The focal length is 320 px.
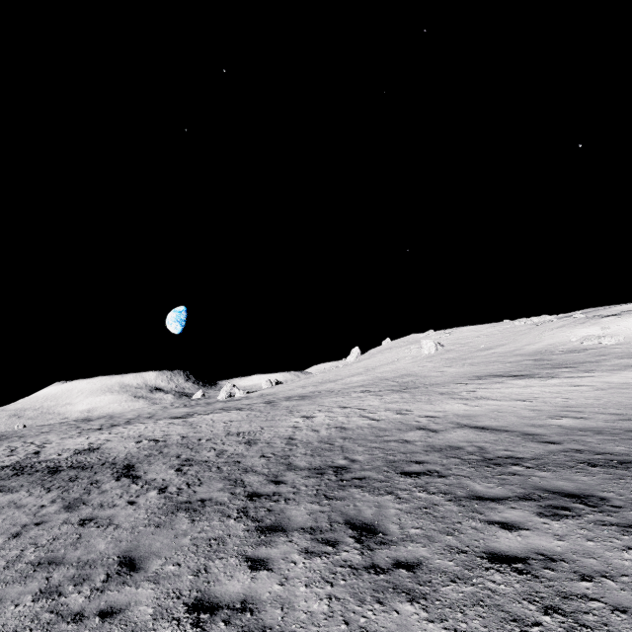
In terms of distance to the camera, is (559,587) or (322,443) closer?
(559,587)

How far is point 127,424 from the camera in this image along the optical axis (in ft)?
122

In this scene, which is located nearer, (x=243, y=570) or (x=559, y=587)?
(x=559, y=587)

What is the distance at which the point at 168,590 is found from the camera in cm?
461

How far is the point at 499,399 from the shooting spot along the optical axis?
17344mm

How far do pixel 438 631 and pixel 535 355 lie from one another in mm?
33527

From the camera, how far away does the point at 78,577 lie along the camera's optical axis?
5262 millimetres

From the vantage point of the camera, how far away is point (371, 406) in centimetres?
2142

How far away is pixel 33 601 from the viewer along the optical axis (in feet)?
15.5

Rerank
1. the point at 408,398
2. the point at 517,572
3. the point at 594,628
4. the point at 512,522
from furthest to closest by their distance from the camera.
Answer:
the point at 408,398 → the point at 512,522 → the point at 517,572 → the point at 594,628

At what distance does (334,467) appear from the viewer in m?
9.83

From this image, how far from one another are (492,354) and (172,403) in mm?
67989

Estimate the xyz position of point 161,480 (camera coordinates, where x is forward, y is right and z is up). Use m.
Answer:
(10.83, -5.30, -5.63)

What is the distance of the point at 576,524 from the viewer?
502 cm

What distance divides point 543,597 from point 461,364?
110ft

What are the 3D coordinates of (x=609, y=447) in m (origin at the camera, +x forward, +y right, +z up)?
(8.49, 7.90, -3.54)

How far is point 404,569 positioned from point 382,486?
3402 millimetres

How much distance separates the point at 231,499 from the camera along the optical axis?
26.7 feet

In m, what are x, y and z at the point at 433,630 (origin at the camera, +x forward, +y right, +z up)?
(3.34, 1.24, -3.33)

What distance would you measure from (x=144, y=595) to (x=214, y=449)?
36.6 feet

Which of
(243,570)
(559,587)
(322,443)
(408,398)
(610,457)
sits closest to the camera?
(559,587)

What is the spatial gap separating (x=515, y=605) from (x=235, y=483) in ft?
25.3

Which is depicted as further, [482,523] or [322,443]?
[322,443]
